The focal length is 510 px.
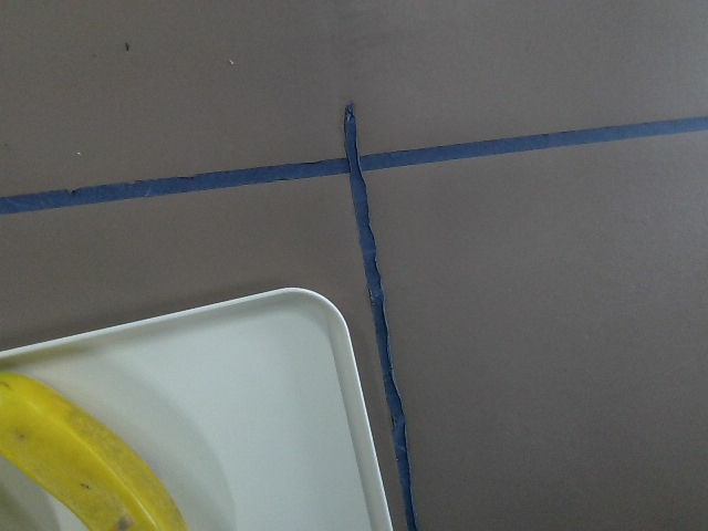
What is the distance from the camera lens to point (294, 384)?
311mm

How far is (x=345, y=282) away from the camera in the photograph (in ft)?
1.060

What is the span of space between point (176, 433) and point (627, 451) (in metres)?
0.300

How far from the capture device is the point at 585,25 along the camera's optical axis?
0.368m

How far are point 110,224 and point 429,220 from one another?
195mm

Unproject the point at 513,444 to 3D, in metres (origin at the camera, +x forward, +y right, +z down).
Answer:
(0.339, 0.105, 0.116)

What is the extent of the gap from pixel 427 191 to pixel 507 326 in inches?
4.11

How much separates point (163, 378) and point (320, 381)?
0.091 meters

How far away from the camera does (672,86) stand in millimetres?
379

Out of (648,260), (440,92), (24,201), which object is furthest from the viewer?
(648,260)

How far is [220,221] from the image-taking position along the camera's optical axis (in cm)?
31.0

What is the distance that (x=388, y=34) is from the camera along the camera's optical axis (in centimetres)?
33.8

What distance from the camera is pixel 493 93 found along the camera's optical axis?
0.350m

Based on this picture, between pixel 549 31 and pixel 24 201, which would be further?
pixel 549 31

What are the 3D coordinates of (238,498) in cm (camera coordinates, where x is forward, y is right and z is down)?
(30.1, -6.8, 13.5)

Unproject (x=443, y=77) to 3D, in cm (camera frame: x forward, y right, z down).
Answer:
(34.4, 5.9, -12.7)

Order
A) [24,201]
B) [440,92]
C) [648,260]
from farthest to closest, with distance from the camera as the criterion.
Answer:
1. [648,260]
2. [440,92]
3. [24,201]

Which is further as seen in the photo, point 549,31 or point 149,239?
point 549,31

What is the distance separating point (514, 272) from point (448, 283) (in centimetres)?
4.8

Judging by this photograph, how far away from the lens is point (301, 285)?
317 millimetres

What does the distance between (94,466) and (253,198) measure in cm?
16.8

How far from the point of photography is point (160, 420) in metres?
0.296

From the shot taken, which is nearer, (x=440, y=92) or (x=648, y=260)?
(x=440, y=92)
